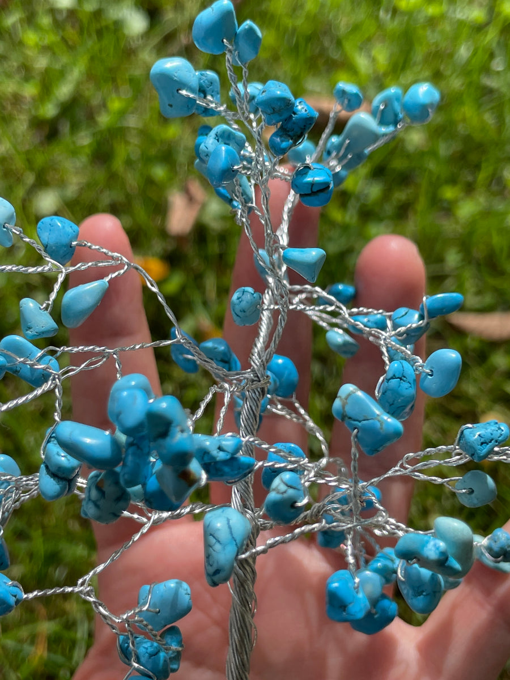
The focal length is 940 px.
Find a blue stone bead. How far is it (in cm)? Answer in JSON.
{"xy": [223, 543], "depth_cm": 17.9}
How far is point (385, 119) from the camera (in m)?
0.230
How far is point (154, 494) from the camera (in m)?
0.171
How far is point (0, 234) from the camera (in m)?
0.199
